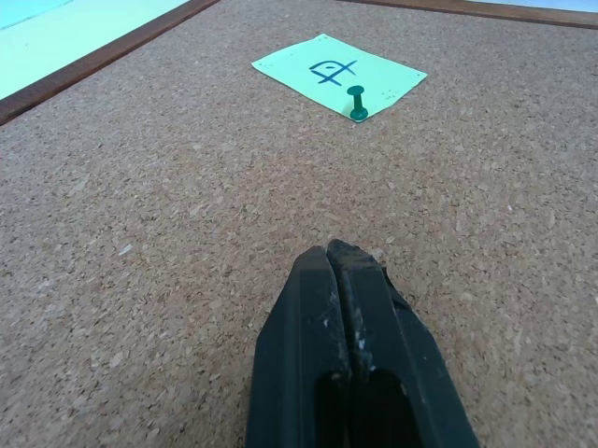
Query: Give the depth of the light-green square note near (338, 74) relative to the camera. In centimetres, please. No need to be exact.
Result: 18 centimetres
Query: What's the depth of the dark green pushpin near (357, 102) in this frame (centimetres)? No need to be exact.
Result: 15 centimetres
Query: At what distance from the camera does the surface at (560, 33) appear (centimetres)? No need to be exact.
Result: 20 centimetres
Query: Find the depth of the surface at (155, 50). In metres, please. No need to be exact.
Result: 0.21 metres
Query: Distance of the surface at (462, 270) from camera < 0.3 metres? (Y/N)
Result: Y
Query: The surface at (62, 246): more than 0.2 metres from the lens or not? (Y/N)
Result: N
